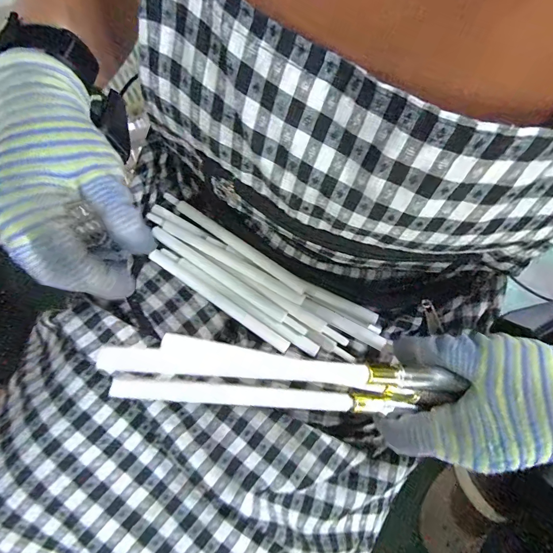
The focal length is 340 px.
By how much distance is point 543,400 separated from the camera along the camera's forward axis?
0.178m

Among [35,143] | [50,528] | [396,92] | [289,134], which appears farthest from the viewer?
[50,528]

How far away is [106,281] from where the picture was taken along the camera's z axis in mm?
215

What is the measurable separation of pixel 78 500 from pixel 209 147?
23.9 cm

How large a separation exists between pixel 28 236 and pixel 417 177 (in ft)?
0.689

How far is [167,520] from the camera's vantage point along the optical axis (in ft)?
0.746

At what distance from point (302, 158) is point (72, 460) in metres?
0.242

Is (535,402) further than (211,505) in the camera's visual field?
No

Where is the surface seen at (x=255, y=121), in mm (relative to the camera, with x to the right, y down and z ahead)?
(-11, -78, 170)

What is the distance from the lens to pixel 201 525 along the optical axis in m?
0.224

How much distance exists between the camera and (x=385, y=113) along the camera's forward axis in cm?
14.3

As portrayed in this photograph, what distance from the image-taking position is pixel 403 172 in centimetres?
15.3

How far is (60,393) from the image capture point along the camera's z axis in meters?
0.239

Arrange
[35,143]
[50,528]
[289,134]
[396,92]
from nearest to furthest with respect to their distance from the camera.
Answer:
[396,92] < [289,134] < [35,143] < [50,528]

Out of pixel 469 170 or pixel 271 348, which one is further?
pixel 271 348

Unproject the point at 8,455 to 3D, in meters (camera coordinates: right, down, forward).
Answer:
(-0.180, 0.121, 0.228)

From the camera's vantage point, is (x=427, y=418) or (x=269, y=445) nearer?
(x=427, y=418)

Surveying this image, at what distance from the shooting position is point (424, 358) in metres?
0.220

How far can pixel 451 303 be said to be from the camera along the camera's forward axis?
0.279m

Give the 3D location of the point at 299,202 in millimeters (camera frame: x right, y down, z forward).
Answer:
(13, -43, 196)

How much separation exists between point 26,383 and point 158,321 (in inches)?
4.19

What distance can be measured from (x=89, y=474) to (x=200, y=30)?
27.2 centimetres

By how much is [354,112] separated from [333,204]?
4.7 centimetres
